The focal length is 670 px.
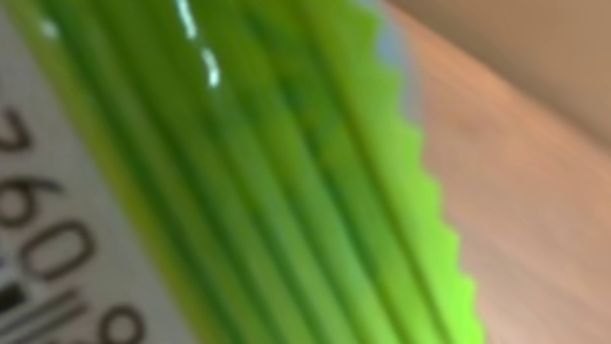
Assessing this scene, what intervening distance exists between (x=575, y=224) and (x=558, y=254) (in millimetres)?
39

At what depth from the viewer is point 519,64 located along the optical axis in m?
0.66

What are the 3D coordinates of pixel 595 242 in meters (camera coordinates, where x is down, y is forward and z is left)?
(0.068, 0.616, -0.279)

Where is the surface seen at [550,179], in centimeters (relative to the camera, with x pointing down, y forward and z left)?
(0.7, 63.4, -24.0)

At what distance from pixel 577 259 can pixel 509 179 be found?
99 mm

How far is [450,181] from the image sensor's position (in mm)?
612

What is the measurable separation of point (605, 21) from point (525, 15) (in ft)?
0.24

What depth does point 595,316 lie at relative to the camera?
1.922ft

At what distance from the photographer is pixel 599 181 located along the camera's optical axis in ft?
2.11

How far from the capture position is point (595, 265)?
60.7 centimetres

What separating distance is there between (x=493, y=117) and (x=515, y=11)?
0.336ft

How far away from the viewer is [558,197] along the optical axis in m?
0.63

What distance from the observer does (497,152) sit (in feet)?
2.08

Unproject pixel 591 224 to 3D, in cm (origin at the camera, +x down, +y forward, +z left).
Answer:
(5.1, 62.3, -27.8)

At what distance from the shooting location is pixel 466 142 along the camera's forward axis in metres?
0.63

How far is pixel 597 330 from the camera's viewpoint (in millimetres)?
581
